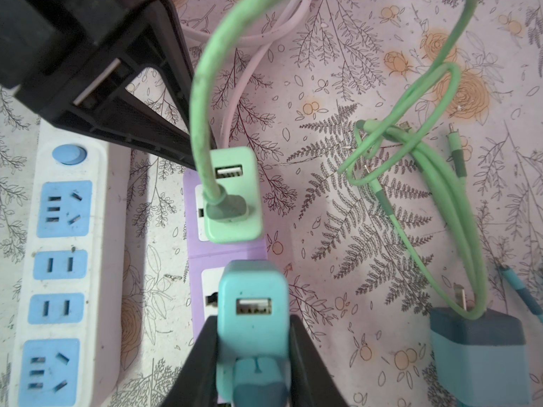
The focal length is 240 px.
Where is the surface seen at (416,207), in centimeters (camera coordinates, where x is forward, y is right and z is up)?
(18.8, 10.8, -0.2)

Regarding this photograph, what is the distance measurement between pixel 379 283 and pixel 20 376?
0.232m

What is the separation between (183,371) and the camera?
0.213 feet

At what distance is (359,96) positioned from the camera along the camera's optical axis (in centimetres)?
19.7

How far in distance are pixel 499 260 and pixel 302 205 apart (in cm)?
14.5

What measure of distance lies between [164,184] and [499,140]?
263 mm

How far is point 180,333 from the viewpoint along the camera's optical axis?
0.165m

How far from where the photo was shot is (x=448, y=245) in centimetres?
18.5

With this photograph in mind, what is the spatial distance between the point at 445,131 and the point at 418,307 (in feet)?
0.421

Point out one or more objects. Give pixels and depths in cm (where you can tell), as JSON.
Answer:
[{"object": "teal plug", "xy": [252, 308], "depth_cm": 8.4}, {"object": "darker teal cable connector", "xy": [260, 385]}, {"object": "purple power strip", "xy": [227, 251], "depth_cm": 14.4}, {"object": "mint-green charger", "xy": [234, 194]}]

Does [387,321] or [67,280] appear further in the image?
[387,321]

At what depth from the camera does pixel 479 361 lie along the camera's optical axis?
0.149 m

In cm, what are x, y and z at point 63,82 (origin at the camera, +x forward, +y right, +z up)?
(8.5, -8.2, 4.5)

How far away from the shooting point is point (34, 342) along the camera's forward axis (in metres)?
0.133

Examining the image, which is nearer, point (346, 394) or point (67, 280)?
point (67, 280)

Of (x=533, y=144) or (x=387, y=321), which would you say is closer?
(x=387, y=321)

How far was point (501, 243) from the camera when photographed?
18.8cm

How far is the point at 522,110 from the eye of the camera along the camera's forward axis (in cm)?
20.3
